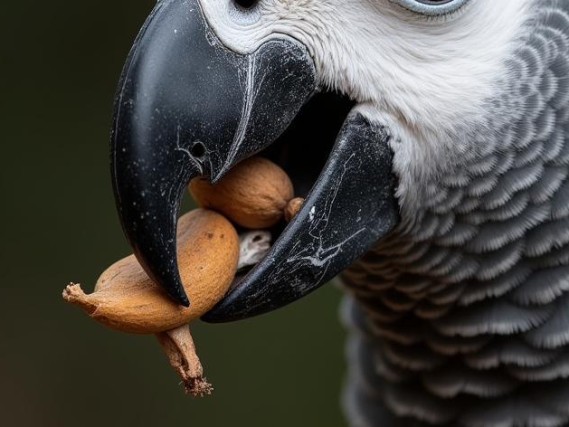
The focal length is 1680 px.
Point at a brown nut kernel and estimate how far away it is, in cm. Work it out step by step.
Position in the image: (148, 299)
Opposite edges: (94, 317), (237, 241)
Size in pixels = sqrt((237 - 94)^2 + (317 - 241)^2) = 162 px
Actual size ≈ 2.1 cm
Depth = focal length * actual size / size in pixels = 1680 * 2.1 / 162 = 21.8 cm
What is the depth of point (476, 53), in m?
0.228
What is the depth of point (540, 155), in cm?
23.0
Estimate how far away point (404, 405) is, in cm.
25.5
